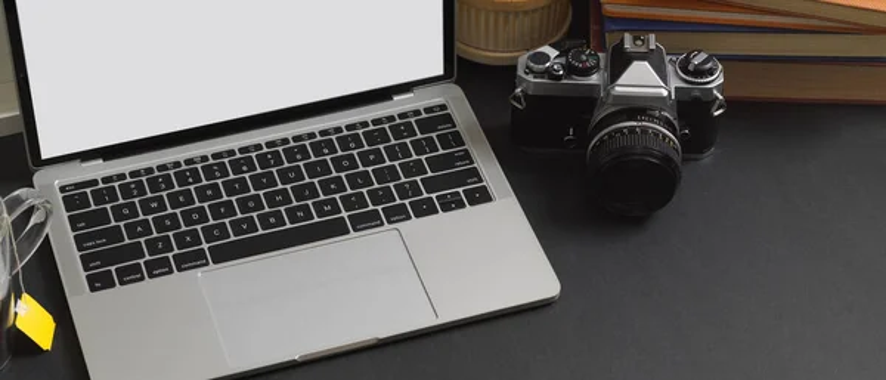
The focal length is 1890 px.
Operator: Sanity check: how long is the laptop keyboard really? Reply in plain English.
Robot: Around 0.9 feet, longest side.
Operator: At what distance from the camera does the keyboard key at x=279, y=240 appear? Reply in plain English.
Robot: Somewhere near 4.0 feet.
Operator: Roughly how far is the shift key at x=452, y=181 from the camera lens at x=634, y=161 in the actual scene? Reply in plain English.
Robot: Best guess: 0.4 feet.
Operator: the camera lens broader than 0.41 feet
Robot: no
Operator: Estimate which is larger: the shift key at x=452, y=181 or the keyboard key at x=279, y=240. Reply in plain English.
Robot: I think the keyboard key.
